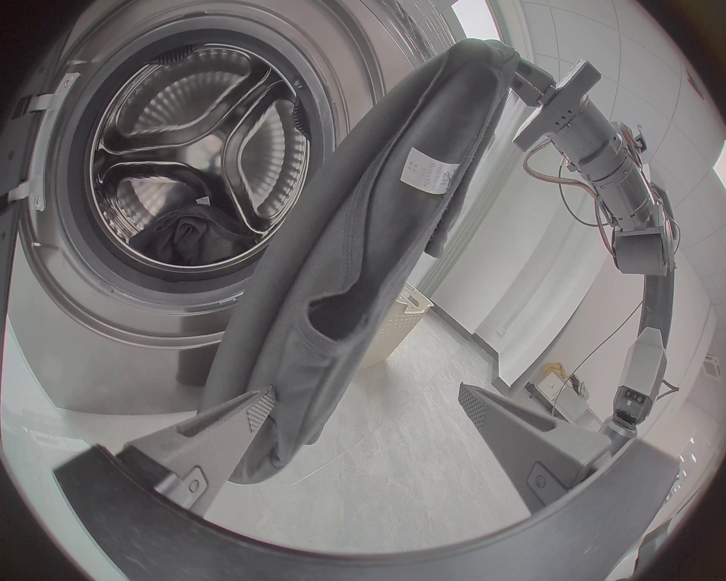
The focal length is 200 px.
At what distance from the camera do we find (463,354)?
1592 millimetres

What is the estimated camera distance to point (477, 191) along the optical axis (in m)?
1.554

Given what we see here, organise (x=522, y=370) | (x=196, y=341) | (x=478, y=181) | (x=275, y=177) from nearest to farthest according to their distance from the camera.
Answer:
(x=196, y=341)
(x=275, y=177)
(x=522, y=370)
(x=478, y=181)

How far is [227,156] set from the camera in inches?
12.40

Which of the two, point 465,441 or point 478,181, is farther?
point 478,181

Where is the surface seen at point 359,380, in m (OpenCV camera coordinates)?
(-0.007, 0.343, 0.703)

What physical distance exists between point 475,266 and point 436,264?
63.8 cm

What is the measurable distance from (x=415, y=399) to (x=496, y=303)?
1777 millimetres

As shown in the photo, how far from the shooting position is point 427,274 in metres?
1.850

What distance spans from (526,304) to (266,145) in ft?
8.672

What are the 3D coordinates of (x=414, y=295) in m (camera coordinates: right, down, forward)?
(0.244, 0.029, 0.895)

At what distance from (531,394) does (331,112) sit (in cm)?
293.3

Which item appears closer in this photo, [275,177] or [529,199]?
[275,177]

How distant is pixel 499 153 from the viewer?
1.402 m

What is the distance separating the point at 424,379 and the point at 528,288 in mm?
1895

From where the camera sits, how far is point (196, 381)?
10.52 inches

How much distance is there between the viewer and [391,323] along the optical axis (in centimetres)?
64.9

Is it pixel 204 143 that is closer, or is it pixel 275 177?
pixel 204 143

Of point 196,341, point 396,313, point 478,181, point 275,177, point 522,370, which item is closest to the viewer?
point 196,341

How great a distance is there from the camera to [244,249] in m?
0.291

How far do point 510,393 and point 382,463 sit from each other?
1.470 meters

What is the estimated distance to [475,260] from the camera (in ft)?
6.836

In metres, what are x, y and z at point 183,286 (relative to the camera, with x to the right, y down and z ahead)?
(-0.231, -0.004, 0.201)
